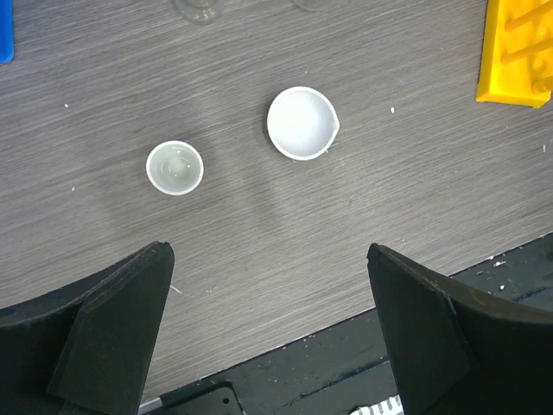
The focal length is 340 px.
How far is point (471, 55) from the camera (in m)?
0.350
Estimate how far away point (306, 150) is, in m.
0.317
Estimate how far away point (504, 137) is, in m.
0.365
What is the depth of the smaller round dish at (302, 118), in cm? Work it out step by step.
Physical span ~ 6.4 cm
Opposite edges: (276, 97), (326, 148)
Apparent span = sqrt((326 - 276)**2 + (148 - 97)**2) = 71 px
Depth = focal length * physical span / apparent span = 340 * 6.4 / 71 = 30.6 cm
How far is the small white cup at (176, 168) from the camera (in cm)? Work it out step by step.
Physical span ~ 4.6 cm
Opposite edges: (146, 168), (203, 168)
Apparent span = 203 - 146 = 57 px
Depth = focal length * physical span / apparent span = 340 * 4.6 / 57 = 27.4 cm
